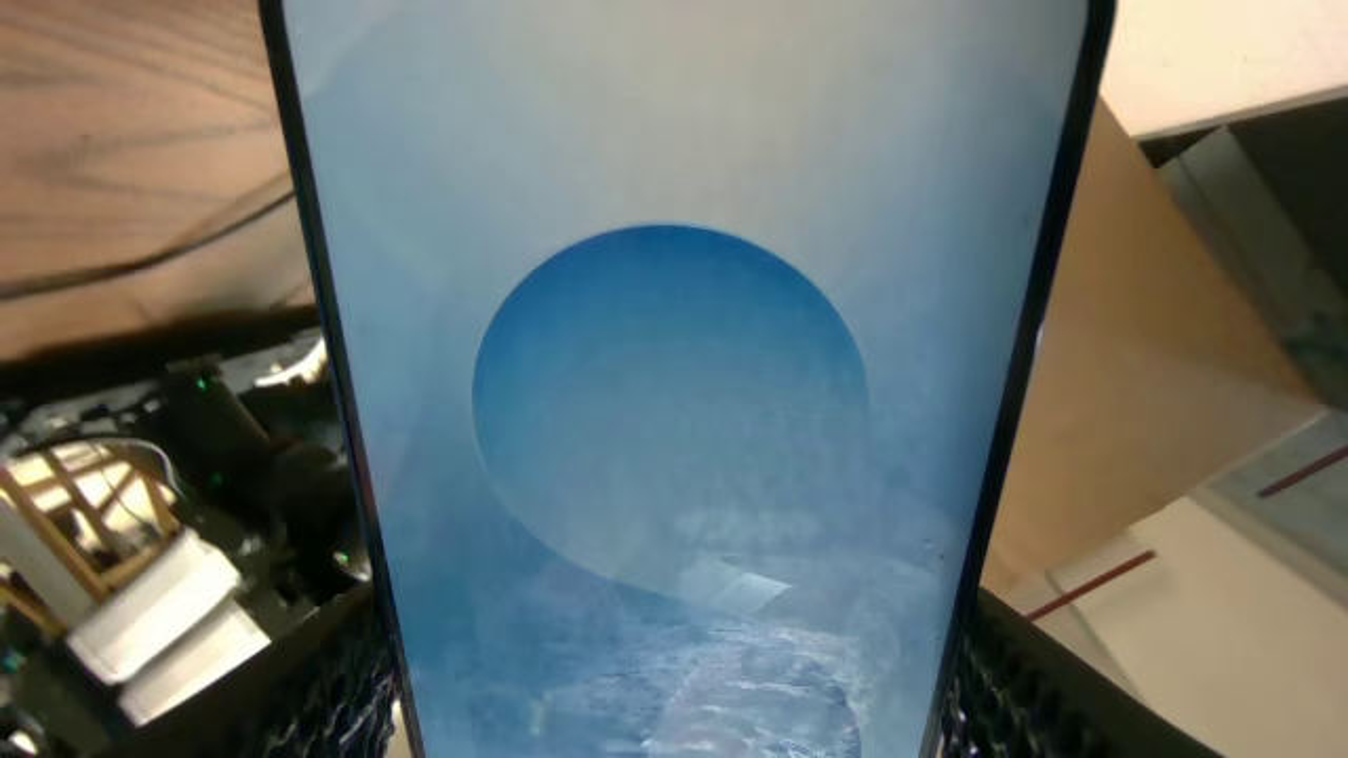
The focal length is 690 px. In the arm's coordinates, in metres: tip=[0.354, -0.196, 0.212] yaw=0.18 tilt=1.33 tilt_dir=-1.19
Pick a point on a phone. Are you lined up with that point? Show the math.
Phone: pixel (685, 213)
Spot straight below the gripper: (672, 622)
Error right in the image ≈ 0.035 m
Error up in the image ≈ 0.016 m
Image right, in the arm's axes = (cos(yaw), sin(yaw)) = (cos(0.18), sin(0.18)) = (0.984, 0.179)
Image up, in the arm's axes = (-sin(yaw), cos(yaw)) = (-0.179, 0.984)
Move = error right × image right + error up × image up = 0.035 × (0.984, 0.179) + 0.016 × (-0.179, 0.984) = (0.032, 0.022) m
New position = tip + move = (0.354, -0.196) + (0.032, 0.022) = (0.386, -0.174) m
Length of the move = √(0.032² + 0.022²) = 0.039 m
Lined up (within 0.02 m)? 0.039 ≥ 0.02, so no
